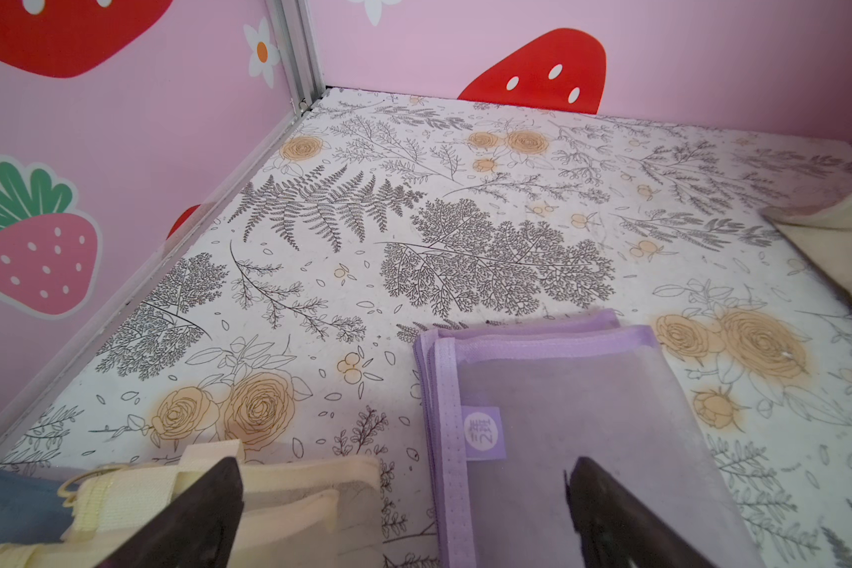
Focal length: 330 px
**Question:** how far do the fingers have to go forward to get to the lilac pouch located at (536, 398)
Tell me briefly.
**Answer:** The lilac pouch located at (536, 398): 6 centimetres.

**Question:** Is the lilac pouch located at (536, 398) left or right of the robot hand? Tell me briefly.
**Answer:** From what I can see, right.

